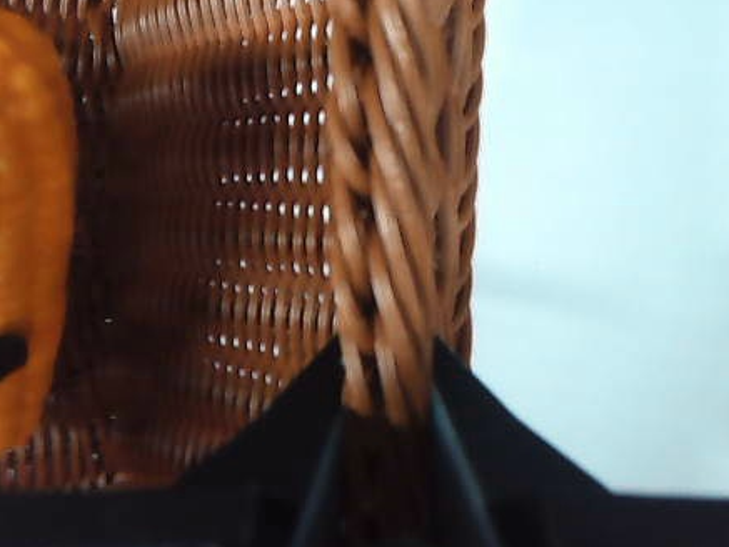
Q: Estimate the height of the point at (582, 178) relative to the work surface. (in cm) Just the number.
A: 0.0
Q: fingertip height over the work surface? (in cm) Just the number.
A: 19.5
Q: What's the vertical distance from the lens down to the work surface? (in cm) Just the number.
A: 29.8
